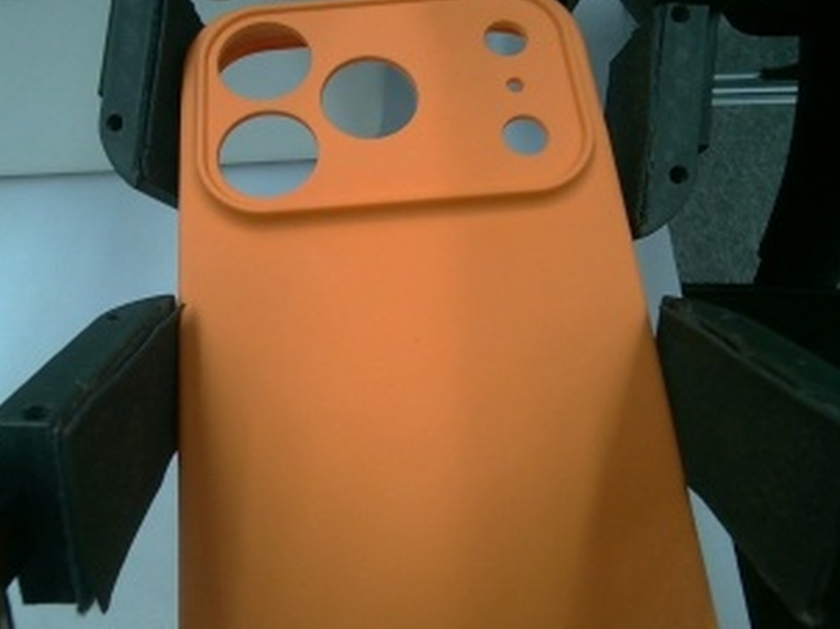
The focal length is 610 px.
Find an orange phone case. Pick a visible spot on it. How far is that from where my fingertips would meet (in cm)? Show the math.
Where the fingertips would meet: pixel (402, 335), depth ≈ 11.4 cm
Orange phone case: pixel (435, 482), depth ≈ 8.0 cm
Ahead = object depth - fingertip depth = 8.0 - 11.4 = -3.4 cm
Right of the fingertips ≈ 0.2 cm
Down from the fingertips ≈ 1.7 cm
Straight-line distance = √(ahead² + right² + down²) = √((-3.4)² + 0.2² + 1.7²) = 3.8 cm
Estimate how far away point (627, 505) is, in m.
0.079
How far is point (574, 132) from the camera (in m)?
0.095
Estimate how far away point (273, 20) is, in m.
0.103
